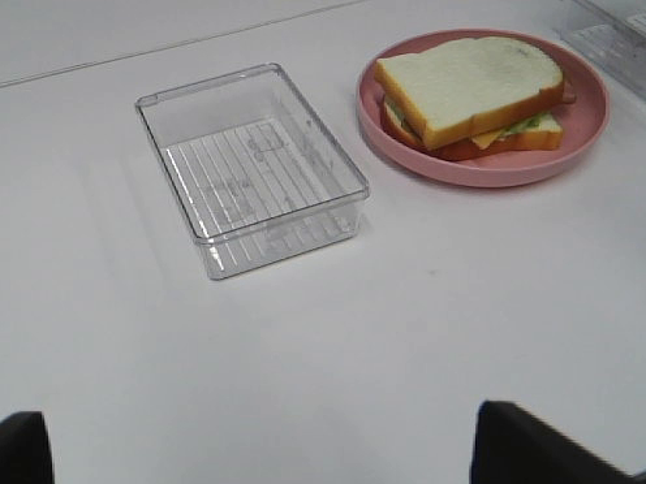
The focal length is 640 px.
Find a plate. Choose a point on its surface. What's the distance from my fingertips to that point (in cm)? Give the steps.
Where the fingertips would meet: pixel (257, 451), depth ≈ 12.1 cm
Plate: pixel (582, 119), depth ≈ 55.0 cm
Ahead = object depth - fingertip depth = 55.0 - 12.1 = 42.9 cm
Right of the fingertips ≈ 27.5 cm
Down from the fingertips ≈ -17.1 cm
Distance = sqrt(ahead^2 + right^2 + down^2) = sqrt(42.9^2 + 27.5^2 + (-17.1)^2) = 53.8 cm
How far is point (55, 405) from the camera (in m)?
0.415
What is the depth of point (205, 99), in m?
0.571
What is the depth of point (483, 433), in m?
0.115
